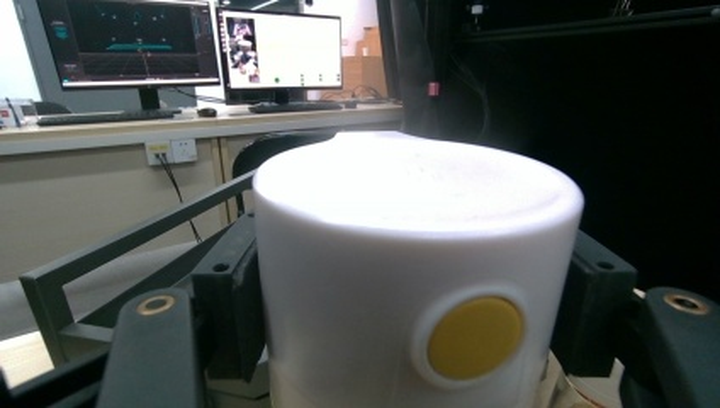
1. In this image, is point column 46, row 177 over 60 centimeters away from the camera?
yep
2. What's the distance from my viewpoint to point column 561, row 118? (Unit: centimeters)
130.9 centimeters
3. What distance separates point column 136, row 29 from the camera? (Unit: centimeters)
154.1 centimeters
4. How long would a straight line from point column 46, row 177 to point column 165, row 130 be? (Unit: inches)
15.9 inches
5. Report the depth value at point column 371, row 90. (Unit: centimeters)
218.6 centimeters
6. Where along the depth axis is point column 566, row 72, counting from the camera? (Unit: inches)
49.3 inches
